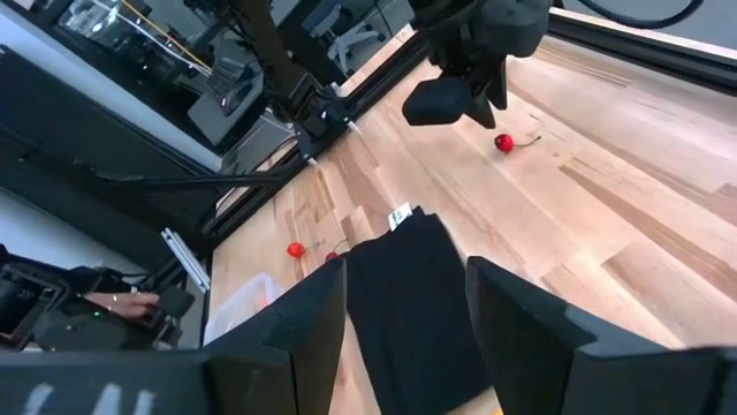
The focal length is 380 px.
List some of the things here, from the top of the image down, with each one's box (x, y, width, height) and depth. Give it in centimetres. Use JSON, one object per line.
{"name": "red cherry", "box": [494, 134, 21, 19], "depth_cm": 45.3}
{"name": "black cloth", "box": [344, 209, 147, 206], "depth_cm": 41.0}
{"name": "red cherry", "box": [287, 242, 18, 16], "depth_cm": 60.5}
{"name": "clear plastic container", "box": [204, 273, 79, 71], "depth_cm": 49.3}

